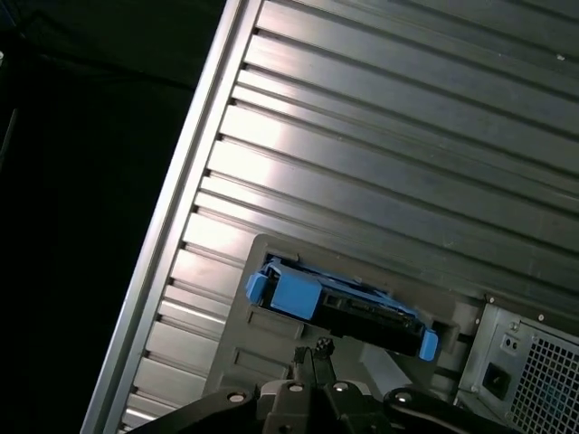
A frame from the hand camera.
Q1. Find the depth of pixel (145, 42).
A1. about 1.187 m

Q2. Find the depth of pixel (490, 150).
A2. about 0.374 m

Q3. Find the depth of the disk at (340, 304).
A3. about 0.217 m

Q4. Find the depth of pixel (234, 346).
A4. about 0.360 m

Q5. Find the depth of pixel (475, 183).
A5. about 0.373 m

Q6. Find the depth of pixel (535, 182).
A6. about 0.373 m

